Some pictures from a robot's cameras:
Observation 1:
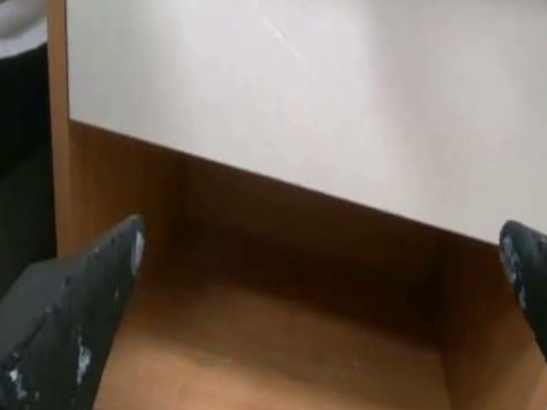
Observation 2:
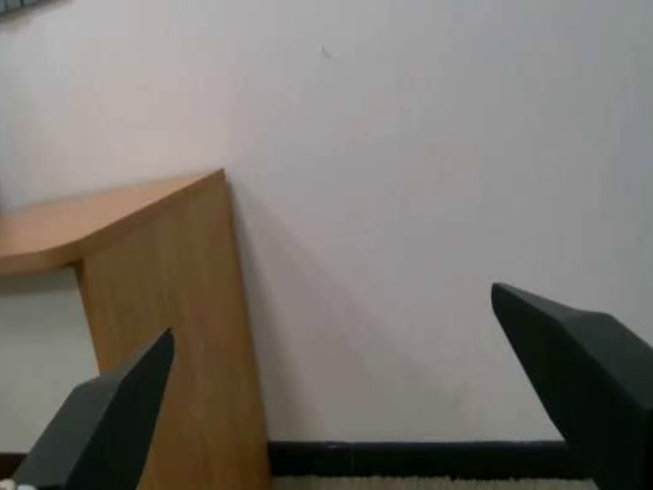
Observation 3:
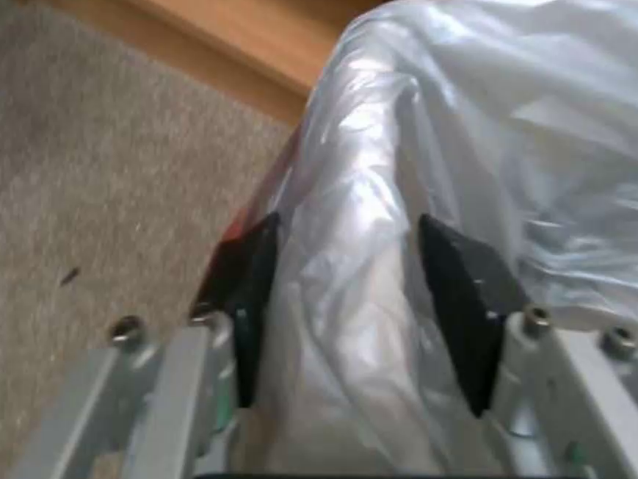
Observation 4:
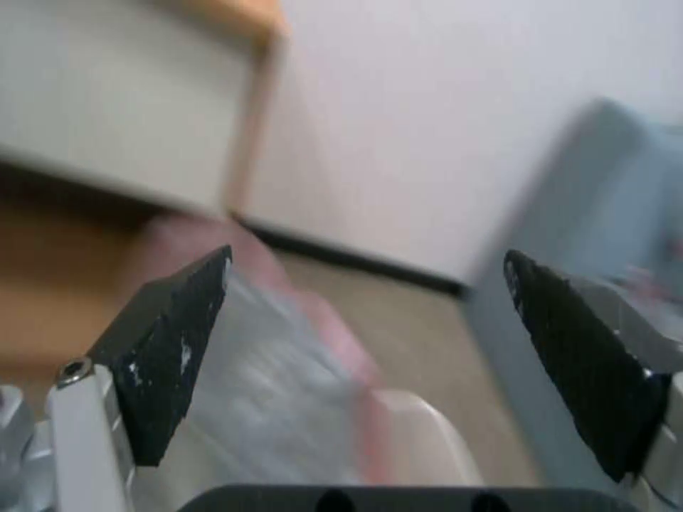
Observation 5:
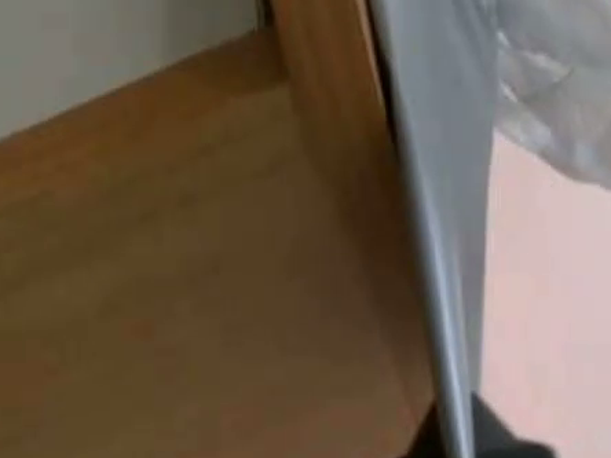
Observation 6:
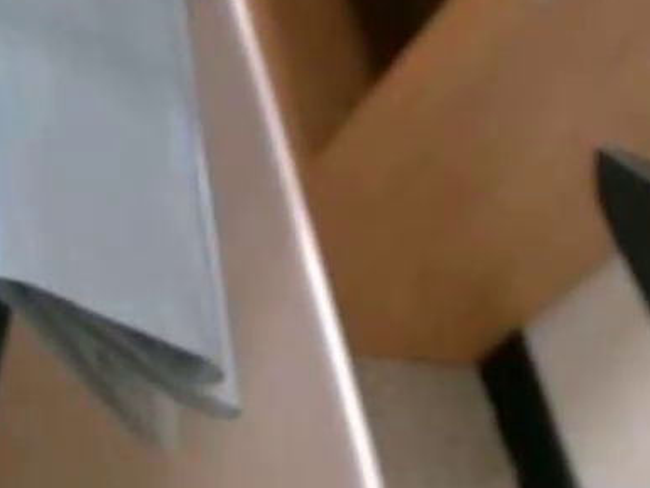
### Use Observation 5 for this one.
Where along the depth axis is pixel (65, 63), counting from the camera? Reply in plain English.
127 millimetres or so.

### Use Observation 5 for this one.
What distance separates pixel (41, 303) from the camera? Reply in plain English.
About 137 millimetres from the camera.

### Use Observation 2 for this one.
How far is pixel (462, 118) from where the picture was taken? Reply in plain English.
Maybe 565 millimetres.

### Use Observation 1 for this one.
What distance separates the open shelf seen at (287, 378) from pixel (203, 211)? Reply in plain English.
Estimated: 258 millimetres.

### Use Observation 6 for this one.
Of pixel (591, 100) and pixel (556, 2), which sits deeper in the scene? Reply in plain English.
The more distant is pixel (591, 100).

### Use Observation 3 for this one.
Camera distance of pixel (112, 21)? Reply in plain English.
Roughly 374 millimetres from the viewpoint.

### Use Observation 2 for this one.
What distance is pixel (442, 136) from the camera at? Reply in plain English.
Somewhere near 575 millimetres.

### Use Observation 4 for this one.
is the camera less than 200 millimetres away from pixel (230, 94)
Nope

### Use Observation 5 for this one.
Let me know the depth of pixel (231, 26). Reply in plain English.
119 millimetres or so.

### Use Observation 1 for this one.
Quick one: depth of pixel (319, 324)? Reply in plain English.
Close to 552 millimetres.

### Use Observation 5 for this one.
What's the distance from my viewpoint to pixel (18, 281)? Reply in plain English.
Maybe 134 millimetres.

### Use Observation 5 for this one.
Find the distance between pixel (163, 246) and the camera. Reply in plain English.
Roughly 129 millimetres from the viewpoint.

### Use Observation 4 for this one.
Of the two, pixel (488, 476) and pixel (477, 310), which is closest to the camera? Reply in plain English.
The closer one is pixel (488, 476).

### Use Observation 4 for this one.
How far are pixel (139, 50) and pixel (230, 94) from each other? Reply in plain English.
Best guess: 71 millimetres.

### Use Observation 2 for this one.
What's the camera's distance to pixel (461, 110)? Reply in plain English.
Approximately 563 millimetres.

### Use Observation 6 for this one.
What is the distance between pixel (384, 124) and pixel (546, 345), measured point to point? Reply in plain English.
roughly 335 millimetres

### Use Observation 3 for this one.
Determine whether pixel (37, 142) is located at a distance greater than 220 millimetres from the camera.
Yep

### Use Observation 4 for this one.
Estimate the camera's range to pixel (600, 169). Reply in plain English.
Close to 799 millimetres.

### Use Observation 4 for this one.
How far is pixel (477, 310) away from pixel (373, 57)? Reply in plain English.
It's about 699 millimetres.

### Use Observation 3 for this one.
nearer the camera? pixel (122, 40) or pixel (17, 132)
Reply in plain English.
Pixel (17, 132) sits closer.

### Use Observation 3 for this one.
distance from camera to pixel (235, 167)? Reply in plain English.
399 millimetres from the camera.

